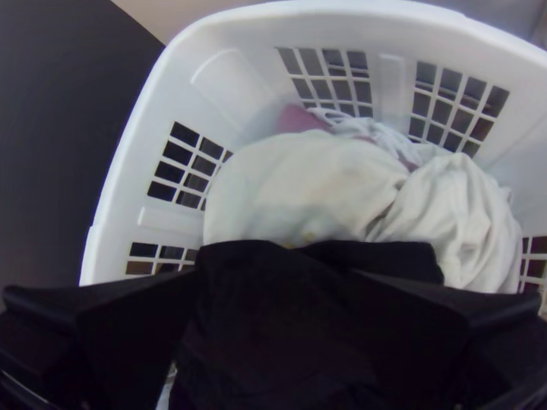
[request] Tell me how far it is between the surface at (402, 246) and the surface at (396, 17).
[reply] 153mm
[request] From this vantage point, how far off is the surface at (396, 17)?
[reply] 126mm
[request] Identify the one closer to the camera: the surface at (454, 393) or the surface at (411, 312).
[reply] The surface at (454, 393)
[request] Camera distance of the surface at (402, 246)?
[reply] 152mm
[request] In terms of distance from the camera, does the surface at (189, 245) exceed the surface at (452, 389)? Reply YES or NO.
[reply] YES
[request] depth of the surface at (137, 285)
[reply] 67mm
[request] Estimate the real-world distance between the surface at (454, 393) and the surface at (411, 312).
[reply] 29mm
